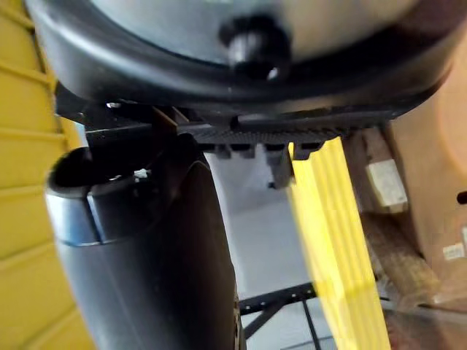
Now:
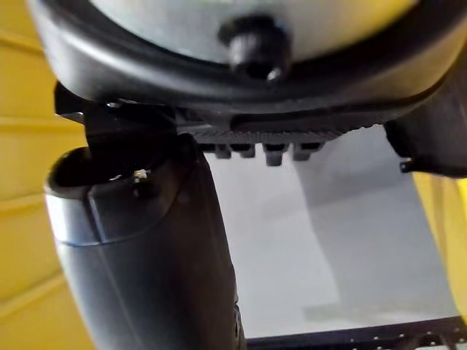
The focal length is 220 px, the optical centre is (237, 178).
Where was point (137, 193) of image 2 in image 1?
on the gripper
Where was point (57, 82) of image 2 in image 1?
on the gripper
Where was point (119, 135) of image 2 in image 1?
on the gripper
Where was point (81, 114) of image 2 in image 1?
on the gripper
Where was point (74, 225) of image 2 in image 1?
moved
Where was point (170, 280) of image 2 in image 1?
on the gripper
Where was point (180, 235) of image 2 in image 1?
on the gripper
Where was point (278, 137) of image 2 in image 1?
on the gripper
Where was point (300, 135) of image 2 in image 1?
on the gripper
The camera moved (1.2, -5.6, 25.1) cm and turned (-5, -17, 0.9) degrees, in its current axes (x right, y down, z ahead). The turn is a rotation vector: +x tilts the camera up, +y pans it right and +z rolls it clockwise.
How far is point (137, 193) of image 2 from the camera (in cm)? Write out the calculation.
Match in image 1: it moves with the camera, so can't triangulate
Depth ≈ 5.8 cm
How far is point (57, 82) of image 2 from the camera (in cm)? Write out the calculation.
Match in image 1: it moves with the camera, so can't triangulate
Depth ≈ 6.3 cm
